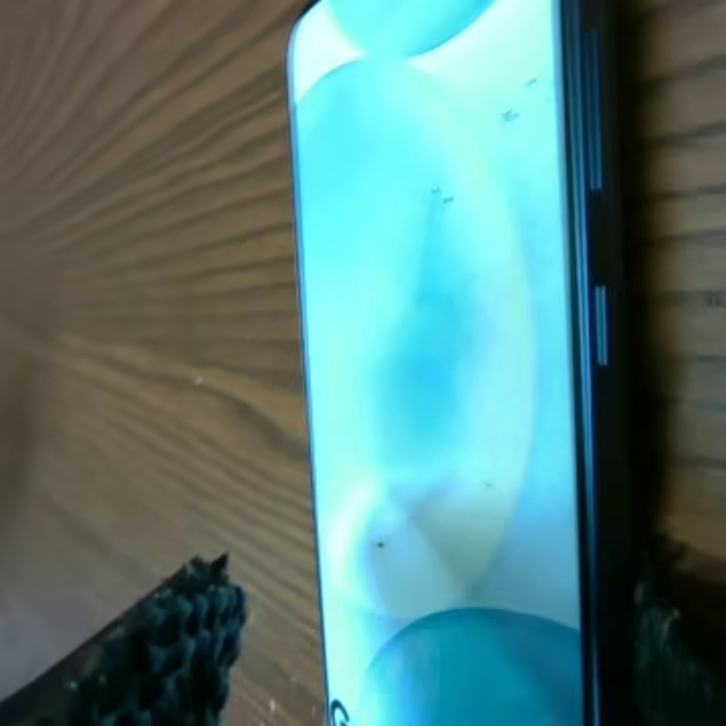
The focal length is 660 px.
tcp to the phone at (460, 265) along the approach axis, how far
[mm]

25

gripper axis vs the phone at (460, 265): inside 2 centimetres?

No.

